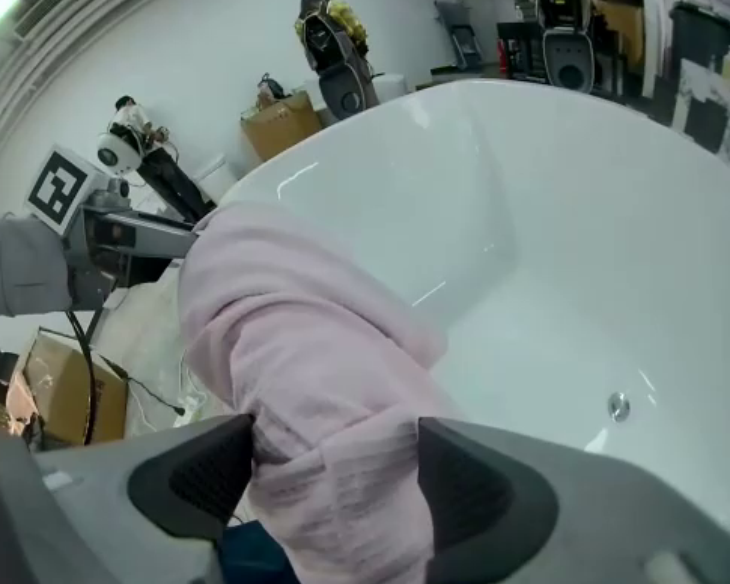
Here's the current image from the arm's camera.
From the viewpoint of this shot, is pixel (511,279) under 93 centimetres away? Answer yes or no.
Yes
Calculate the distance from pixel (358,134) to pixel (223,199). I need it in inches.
12.3 inches
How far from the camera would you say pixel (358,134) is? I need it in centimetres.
44.4 centimetres
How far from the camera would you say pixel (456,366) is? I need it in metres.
0.527 metres
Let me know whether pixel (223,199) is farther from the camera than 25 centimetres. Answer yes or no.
Yes
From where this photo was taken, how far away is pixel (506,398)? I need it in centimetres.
45.3 centimetres
